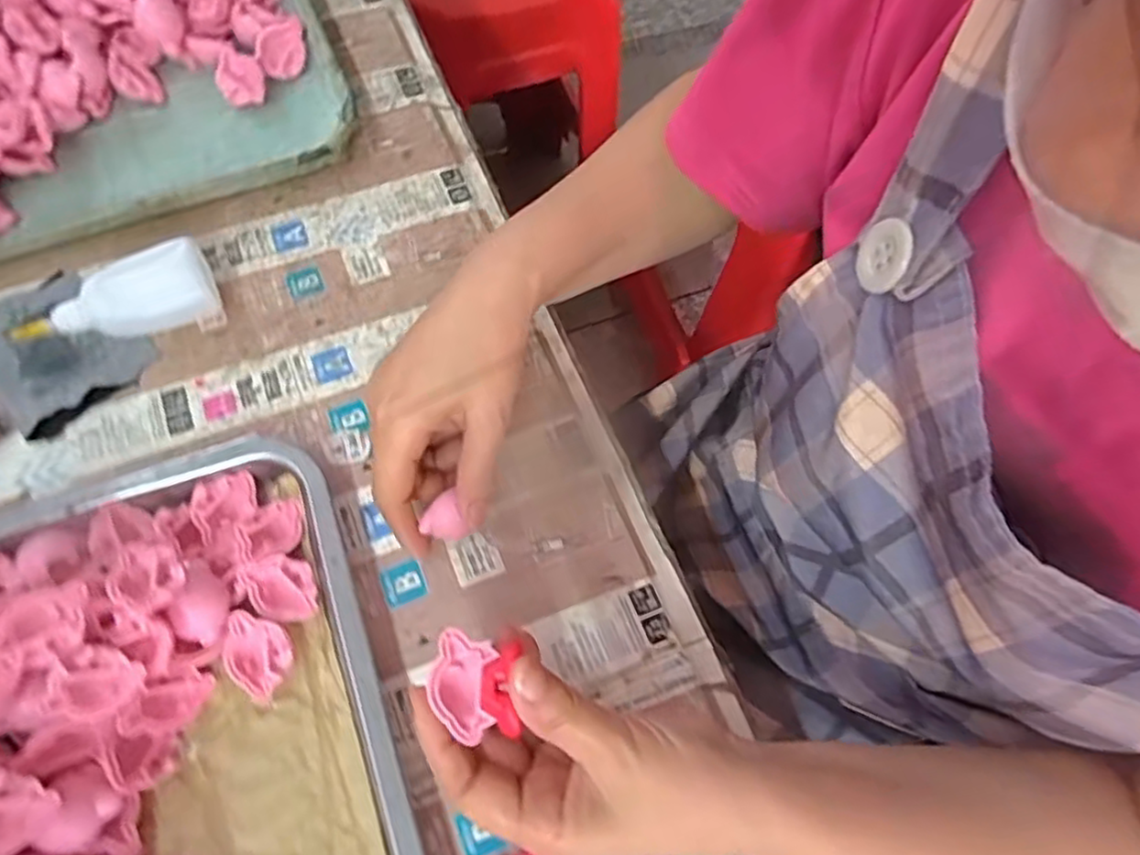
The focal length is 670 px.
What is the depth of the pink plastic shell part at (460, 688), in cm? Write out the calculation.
Opposite edges: (462, 630), (458, 744)
Actual span: about 4.1 cm
Span in pixels = sqrt((462 - 458)^2 + (744 - 630)^2) = 114 px
Distance from the camera = focal length * actual span / span in pixels = 670 * 4.1 / 114 = 24.1 cm
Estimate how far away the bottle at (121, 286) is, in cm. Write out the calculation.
Opposite edges: (13, 329), (216, 285)
Actual span: about 11.5 cm
Span in pixels = sqrt((216 - 13)^2 + (329 - 285)^2) = 208 px
Distance from the camera = focal length * actual span / span in pixels = 670 * 11.5 / 208 = 37.0 cm
